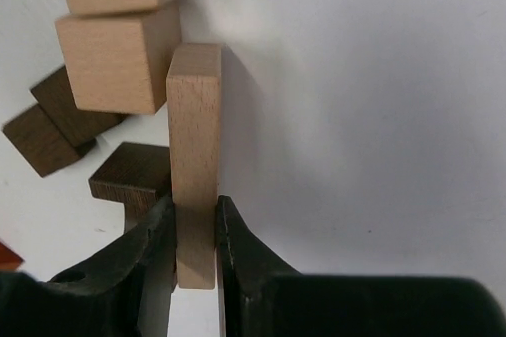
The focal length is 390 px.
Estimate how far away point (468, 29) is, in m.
0.12
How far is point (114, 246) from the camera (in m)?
0.09
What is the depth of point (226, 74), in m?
0.14
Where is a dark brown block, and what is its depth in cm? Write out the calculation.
Location: (33, 132)
Opposite edges: (26, 110), (71, 163)
Size in the image = √((71 − 26)² + (163 − 110)²) = 70 px
Physical size ≈ 2.9 cm
Depth = focal length × physical size ÷ size in the image = 390 × 2.9 ÷ 70 = 16.2 cm
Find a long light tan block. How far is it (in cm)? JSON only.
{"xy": [195, 71], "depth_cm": 11.3}
